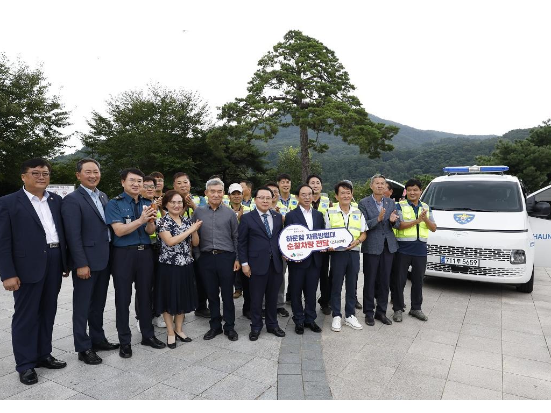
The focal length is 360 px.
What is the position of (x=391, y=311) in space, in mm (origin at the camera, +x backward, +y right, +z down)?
(-5147, 1662, 1506)

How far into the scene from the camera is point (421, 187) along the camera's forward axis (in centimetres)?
486

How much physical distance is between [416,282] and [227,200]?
10.1 feet

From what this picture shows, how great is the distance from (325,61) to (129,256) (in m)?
18.5

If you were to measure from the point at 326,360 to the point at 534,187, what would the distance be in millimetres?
22330

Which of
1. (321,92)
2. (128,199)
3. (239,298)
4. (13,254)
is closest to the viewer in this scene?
(13,254)

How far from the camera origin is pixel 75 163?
22313mm

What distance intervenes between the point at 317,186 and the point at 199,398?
3.17m

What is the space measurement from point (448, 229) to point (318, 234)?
9.49 feet

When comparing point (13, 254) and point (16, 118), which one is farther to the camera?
point (16, 118)

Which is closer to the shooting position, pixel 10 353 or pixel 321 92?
pixel 10 353

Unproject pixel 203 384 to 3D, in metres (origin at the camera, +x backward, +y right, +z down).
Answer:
(-3.09, -0.61, 1.51)

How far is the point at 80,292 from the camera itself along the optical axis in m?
3.56

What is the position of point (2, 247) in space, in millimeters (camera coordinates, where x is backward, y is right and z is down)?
(-3040, -2233, 337)

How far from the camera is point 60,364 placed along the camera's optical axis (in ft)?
11.2

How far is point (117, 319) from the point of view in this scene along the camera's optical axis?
3.71 m

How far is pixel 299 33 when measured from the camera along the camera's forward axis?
20.2 meters

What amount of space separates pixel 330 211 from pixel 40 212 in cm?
297

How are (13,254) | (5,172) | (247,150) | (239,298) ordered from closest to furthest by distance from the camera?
(13,254)
(239,298)
(5,172)
(247,150)

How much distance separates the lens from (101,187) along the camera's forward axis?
24.4 meters

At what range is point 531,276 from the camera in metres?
5.75

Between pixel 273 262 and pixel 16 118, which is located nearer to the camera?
pixel 273 262

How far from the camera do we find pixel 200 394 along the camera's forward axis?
2.95 m
